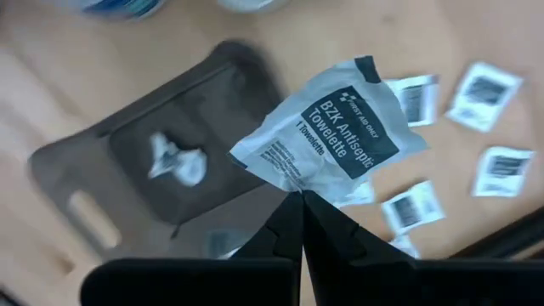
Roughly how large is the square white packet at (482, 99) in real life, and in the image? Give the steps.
Actual span ≈ 5.8 cm
Edge pixels: (469, 126), (498, 69)
Span in the image = sqrt((498 - 469)^2 + (126 - 69)^2) = 64 px
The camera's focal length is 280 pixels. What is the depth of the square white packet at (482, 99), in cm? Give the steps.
Depth = focal length * actual span / span in the image = 280 * 5.8 / 64 = 25.4 cm
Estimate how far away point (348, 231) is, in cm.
6.9
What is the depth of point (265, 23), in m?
0.242
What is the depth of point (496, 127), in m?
0.275
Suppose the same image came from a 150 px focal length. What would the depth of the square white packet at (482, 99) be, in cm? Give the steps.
Depth = focal length * actual span / span in the image = 150 * 5.8 / 64 = 13.6 cm
